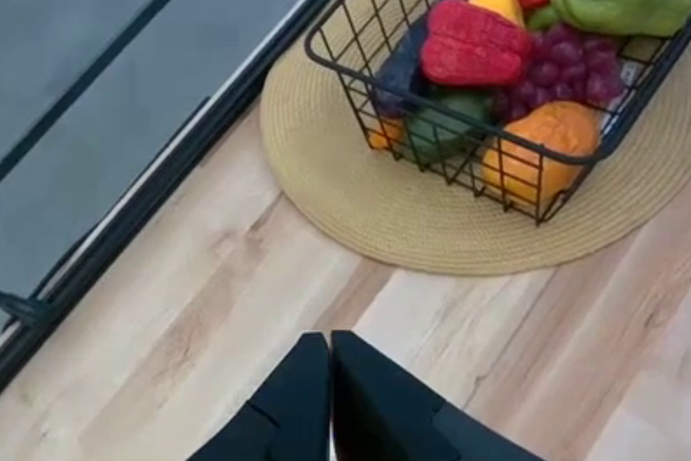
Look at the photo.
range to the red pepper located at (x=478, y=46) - 40.5 cm
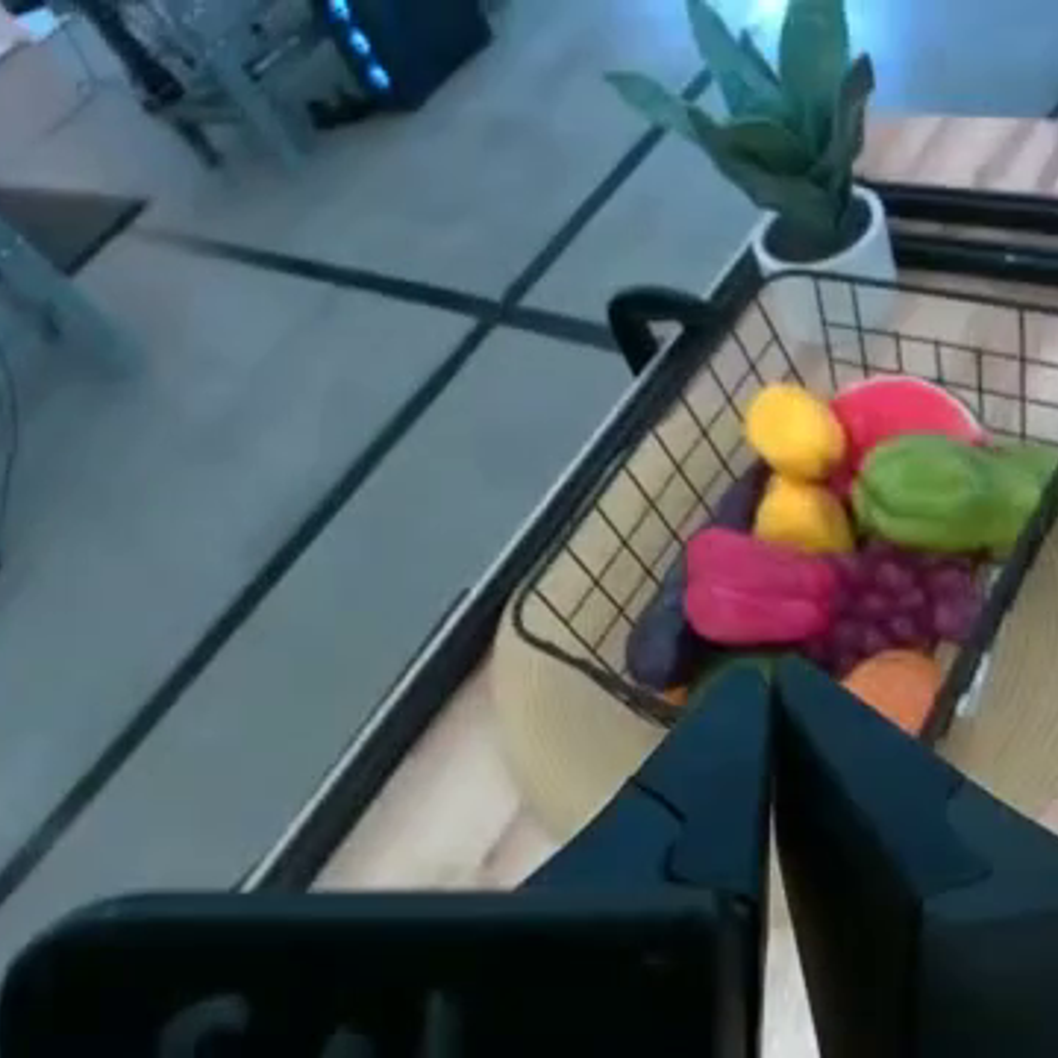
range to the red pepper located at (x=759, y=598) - 48.8 cm
